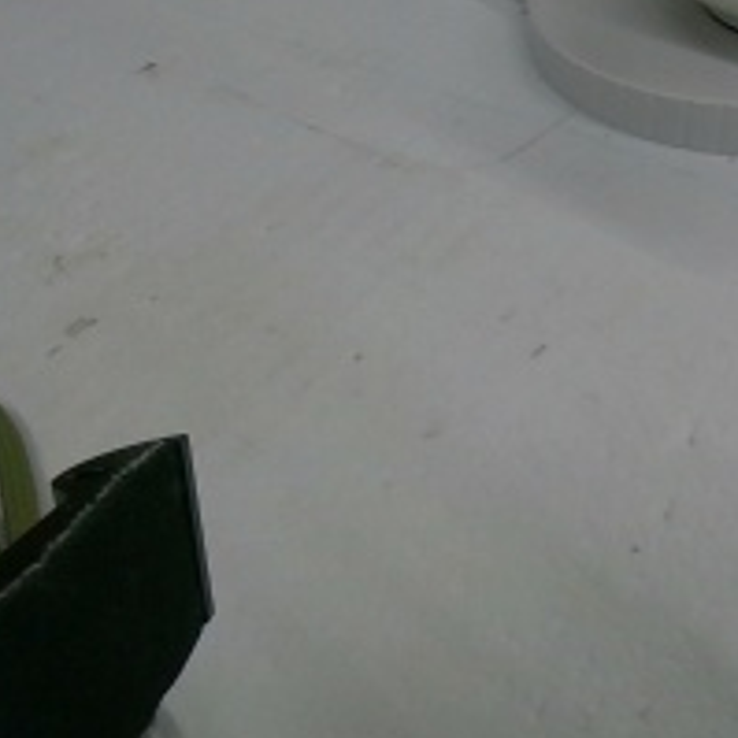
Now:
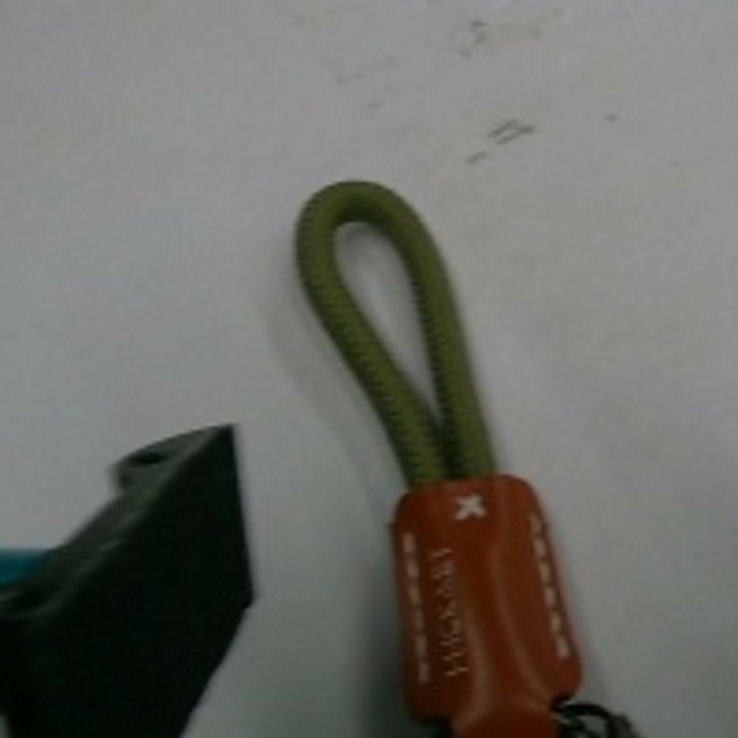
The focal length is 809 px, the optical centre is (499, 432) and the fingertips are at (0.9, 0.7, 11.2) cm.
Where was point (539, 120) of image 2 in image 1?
[101, 313]
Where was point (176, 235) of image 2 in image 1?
out of view
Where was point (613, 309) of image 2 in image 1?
[150, 425]
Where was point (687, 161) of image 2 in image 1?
[207, 310]
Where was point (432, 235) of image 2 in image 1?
[12, 413]
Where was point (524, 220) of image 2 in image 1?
[87, 384]
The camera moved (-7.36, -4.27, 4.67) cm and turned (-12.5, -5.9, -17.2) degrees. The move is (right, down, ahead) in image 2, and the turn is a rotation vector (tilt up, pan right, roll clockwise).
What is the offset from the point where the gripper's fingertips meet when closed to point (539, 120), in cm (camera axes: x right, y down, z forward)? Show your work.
In image 1: (101, 313)
Lens distortion: small
Corrected for the turn = (101, 313) rotated by (12.5, 5.9, 17.2) degrees = (255, 29)
Shift in x = 255 - 539 = -284 px
Pixels from centre = 255 - 499 = -244 px
Depth = (focal length · move right - pixels from centre · move ahead) / shift = (809 · (-7.36) - (-244) · 4.67) / (-284) = (-5954.24 - (-1139.48)) / (-284) = -4814.76 / (-284) = 17.0 cm
Right of the camera = (x - centre x) · depth / focal length = (539 - 499) · 17.0 / 809 = 0.8 cm
Down from the camera = (y - centre y) · depth / focal length = (120 - 432) · 17.0 / 809 = -6.6 cm
From the fingertips = (right, down, depth) - fingertips = (0.8, -6.6, 17.0) - (0.9, 0.7, 11.2) = (-0.1, -7.3, 5.8) cm
Would the fingertips close on that exact spot? no
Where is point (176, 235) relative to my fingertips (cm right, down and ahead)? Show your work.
In image 1: out of view, so can't triangulate
Depth by eye ≈ 15.9 cm
Right of the camera = (x - centre x) · depth / focal length = (176 - 499) · 15.9 / 809 = -6.3 cm
Down from the camera = (y - centre y) · depth / focal length = (235 - 432) · 15.9 / 809 = -3.9 cm
From the fingertips = (right, down, depth) - fingertips = (-6.3, -3.9, 15.9) - (0.9, 0.7, 11.2) = (-7.2, -4.6, 4.7) cm
Would the fingertips close on that exact spot? no
